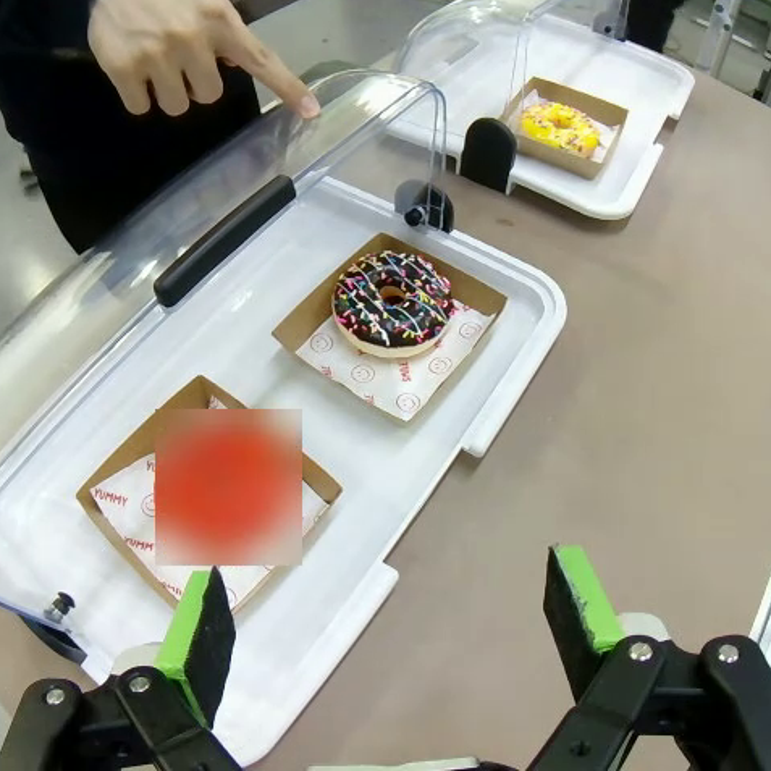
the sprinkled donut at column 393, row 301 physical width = 9.0 centimetres
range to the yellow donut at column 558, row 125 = 59.3 centimetres
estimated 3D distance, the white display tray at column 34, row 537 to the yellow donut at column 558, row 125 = 65.5 centimetres
